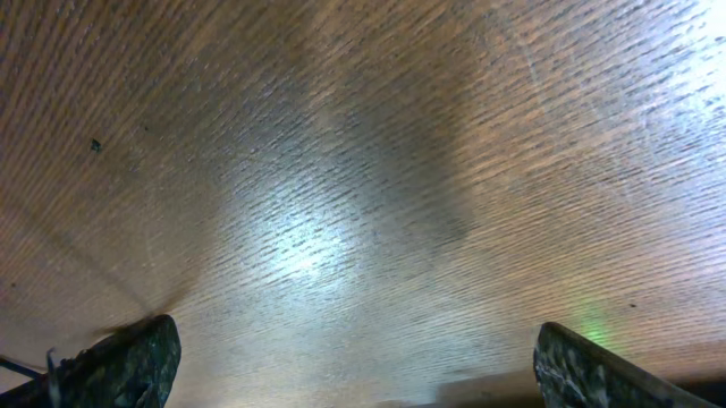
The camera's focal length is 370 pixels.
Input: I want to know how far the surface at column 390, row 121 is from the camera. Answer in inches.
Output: 3.8 inches
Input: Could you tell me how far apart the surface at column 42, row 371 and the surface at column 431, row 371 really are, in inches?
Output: 13.6 inches
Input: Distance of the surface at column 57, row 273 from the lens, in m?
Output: 0.193 metres
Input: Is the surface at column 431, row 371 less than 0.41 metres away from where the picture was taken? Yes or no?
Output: yes
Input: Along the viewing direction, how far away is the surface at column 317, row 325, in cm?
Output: 17.3 centimetres
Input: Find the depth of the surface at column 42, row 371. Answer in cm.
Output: 31.7 centimetres
